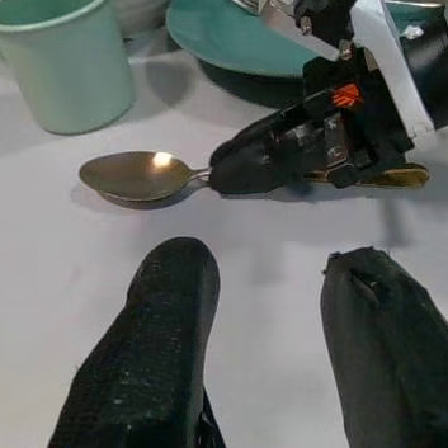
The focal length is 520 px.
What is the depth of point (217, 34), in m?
0.40
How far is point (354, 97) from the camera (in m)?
0.23
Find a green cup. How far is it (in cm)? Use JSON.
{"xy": [51, 29], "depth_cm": 29.6}
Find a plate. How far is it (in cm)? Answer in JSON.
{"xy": [206, 24], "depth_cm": 40.3}
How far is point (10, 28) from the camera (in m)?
0.30
